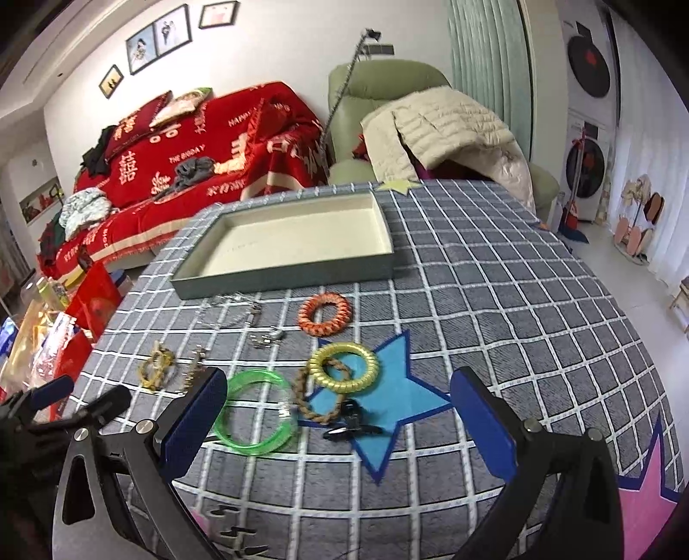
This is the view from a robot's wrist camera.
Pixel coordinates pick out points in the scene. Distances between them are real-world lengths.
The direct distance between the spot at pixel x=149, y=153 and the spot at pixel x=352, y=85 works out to 1522 millimetres.
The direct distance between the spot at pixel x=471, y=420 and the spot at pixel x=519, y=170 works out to 957 millimetres.
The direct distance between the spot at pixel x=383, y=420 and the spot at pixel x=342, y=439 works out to 33 millimetres.
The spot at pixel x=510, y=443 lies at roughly 55 millimetres from the camera.
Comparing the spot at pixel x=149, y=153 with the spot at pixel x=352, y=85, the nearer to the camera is the spot at pixel x=352, y=85.
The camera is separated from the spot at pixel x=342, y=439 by 173 millimetres.
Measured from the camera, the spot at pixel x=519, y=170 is 677 millimetres away.
